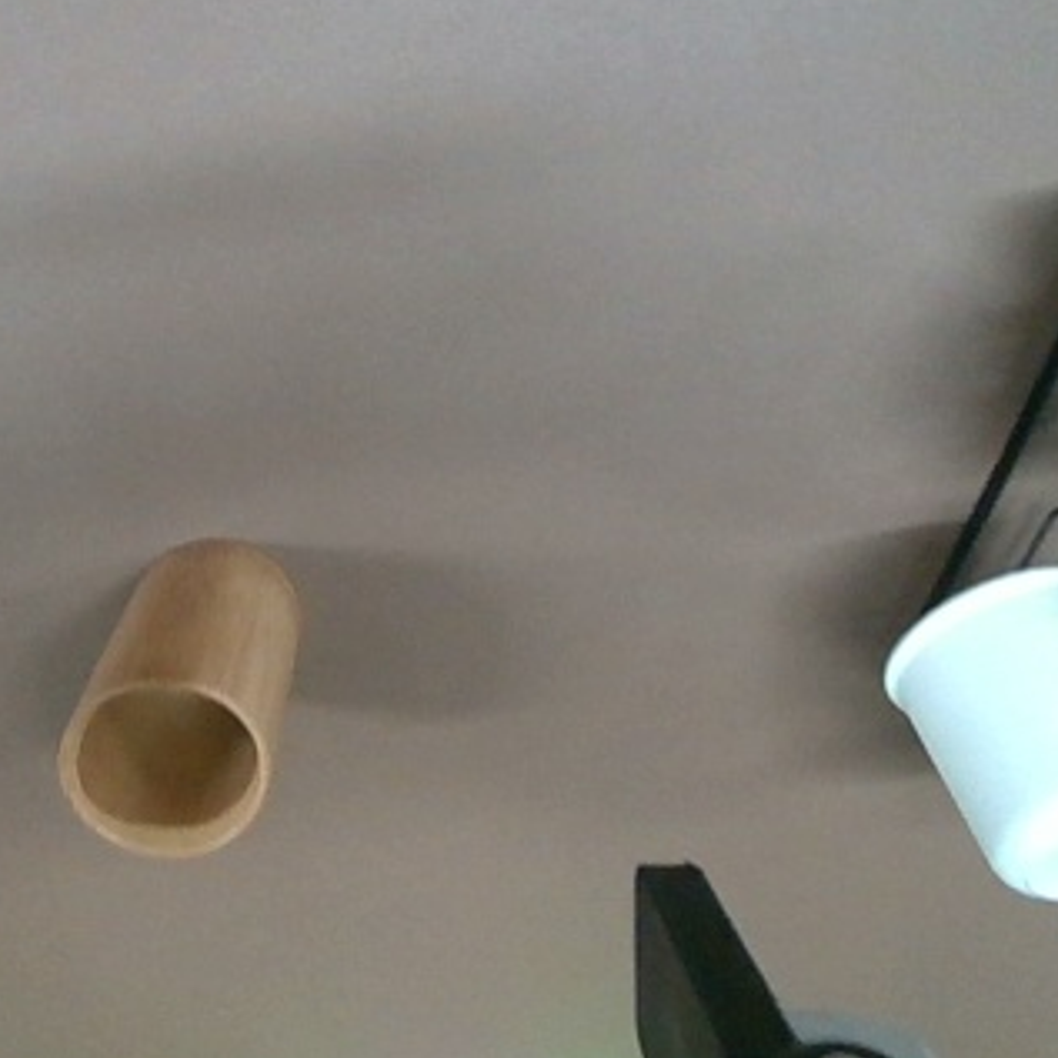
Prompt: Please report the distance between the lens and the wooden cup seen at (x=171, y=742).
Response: 554 millimeters

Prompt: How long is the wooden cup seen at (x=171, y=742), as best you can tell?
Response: 140 millimeters

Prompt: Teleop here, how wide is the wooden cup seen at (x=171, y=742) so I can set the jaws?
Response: 75 millimeters

